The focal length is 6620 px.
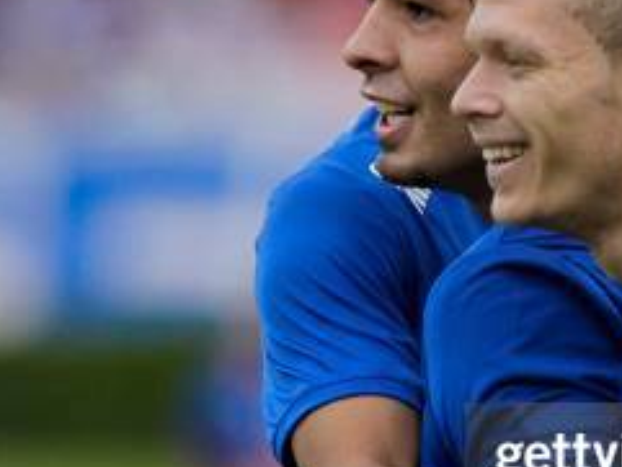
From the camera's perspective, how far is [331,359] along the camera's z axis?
31.4 feet

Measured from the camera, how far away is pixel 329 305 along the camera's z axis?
969cm

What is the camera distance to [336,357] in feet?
31.4

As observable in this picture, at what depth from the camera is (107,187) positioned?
34.3m

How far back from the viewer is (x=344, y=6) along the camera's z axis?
35.5 m

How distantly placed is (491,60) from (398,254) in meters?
1.24

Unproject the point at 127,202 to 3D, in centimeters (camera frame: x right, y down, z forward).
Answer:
(-95, -16, 3429)

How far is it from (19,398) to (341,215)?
1023 inches

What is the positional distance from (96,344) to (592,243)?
2657cm

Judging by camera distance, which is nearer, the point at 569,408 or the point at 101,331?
the point at 569,408

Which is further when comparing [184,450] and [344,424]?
[184,450]

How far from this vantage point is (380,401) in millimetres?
9529

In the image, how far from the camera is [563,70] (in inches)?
333

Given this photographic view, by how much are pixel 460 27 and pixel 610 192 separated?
117 centimetres

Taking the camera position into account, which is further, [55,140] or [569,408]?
[55,140]

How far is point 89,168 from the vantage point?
113ft

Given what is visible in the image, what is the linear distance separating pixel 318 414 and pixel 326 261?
27cm

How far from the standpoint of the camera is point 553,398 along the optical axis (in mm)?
8638

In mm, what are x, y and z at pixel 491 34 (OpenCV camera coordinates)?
(233, -256, 8542)

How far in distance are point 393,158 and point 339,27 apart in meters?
25.3

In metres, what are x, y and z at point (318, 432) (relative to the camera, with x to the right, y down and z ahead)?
(0.01, 0.29, 9.58)
